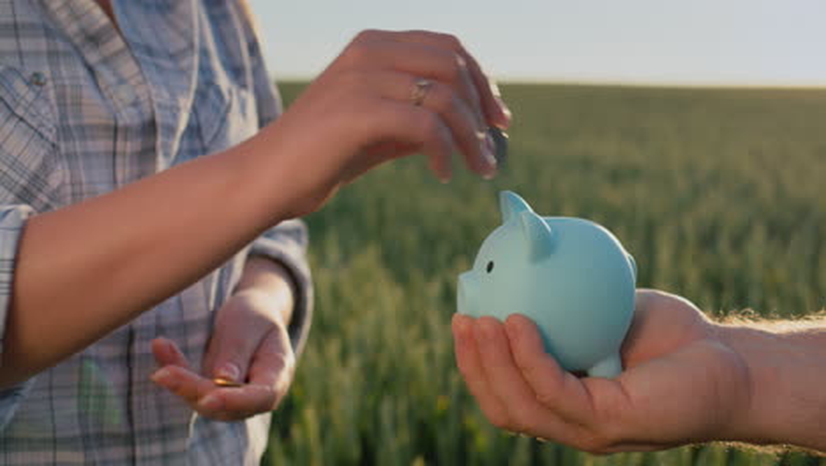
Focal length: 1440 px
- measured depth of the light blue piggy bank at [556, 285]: 76.6 cm
